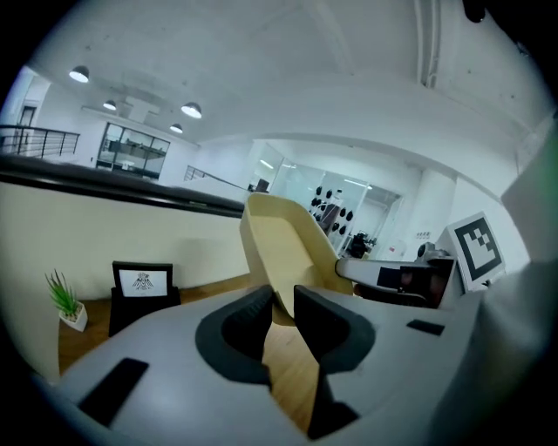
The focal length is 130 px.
How much farther from the viewer is point (248, 167) than point (327, 225)? A rough figure will do. Write numbers in words.
one hundred fifty-four centimetres
Please estimate how far point (298, 158) lies from point (238, 120). A rough figure will do. Write numbers in words.
two hundred nine centimetres
What depth does the camera see the container at pixel (289, 248) at? A rough figure will do. Write numbers in words.
seventeen centimetres
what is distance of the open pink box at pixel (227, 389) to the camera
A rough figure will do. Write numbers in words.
not in view
